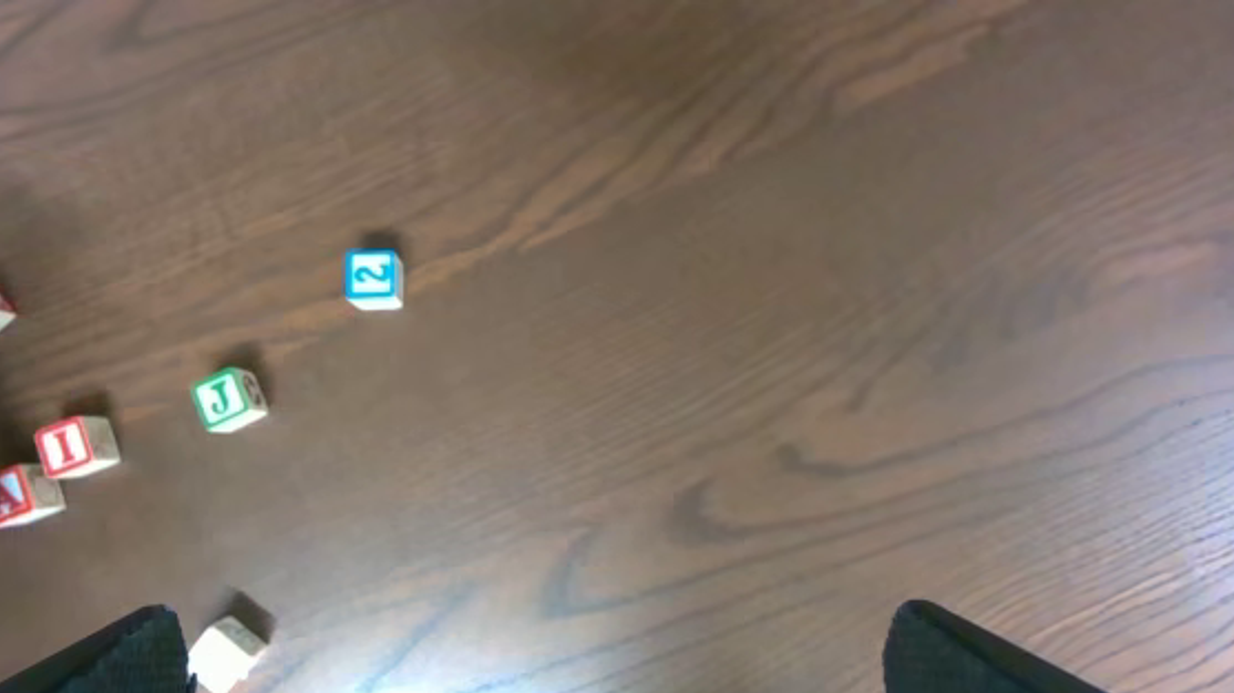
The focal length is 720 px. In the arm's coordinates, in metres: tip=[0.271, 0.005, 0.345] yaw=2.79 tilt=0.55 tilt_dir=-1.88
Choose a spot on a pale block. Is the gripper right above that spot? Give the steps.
Pale block: at (23, 497)
Going straight down, the gripper lands at: (540, 518)
Offset right in the image ≈ -0.308 m
Offset up in the image ≈ 0.010 m
Image right, in the arm's axes = (cos(yaw), sin(yaw)) = (cos(2.79), sin(2.79)) = (-0.939, 0.344)
Image up, in the arm's axes = (-sin(yaw), cos(yaw)) = (-0.344, -0.939)
Move = offset right · image right + offset up · image up = -0.308 · (-0.939, 0.344) + 0.010 · (-0.344, -0.939) = (0.286, -0.115) m
Goal = tip + move = (0.271, 0.005) + (0.286, -0.115) = (0.557, -0.110) m
Length of the move = √(0.286² + (-0.115)²) = 0.308 m
Lined up (within 0.02 m)? 0.308 ≥ 0.02, so no
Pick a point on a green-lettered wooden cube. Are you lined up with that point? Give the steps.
Green-lettered wooden cube: at (229, 397)
Going straight down, the gripper lands at: (540, 518)
Offset right in the image ≈ -0.186 m
Offset up in the image ≈ 0.071 m
Image right, in the arm's axes = (cos(yaw), sin(yaw)) = (cos(2.79), sin(2.79)) = (-0.939, 0.344)
Image up, in the arm's axes = (-sin(yaw), cos(yaw)) = (-0.344, -0.939)
Move = offset right · image right + offset up · image up = -0.186 · (-0.939, 0.344) + 0.071 · (-0.344, -0.939) = (0.150, -0.131) m
Goal = tip + move = (0.271, 0.005) + (0.150, -0.131) = (0.421, -0.126) m
Length of the move = √(0.150² + (-0.131)²) = 0.199 m
Lined up (within 0.02 m)? 0.199 ≥ 0.02, so no
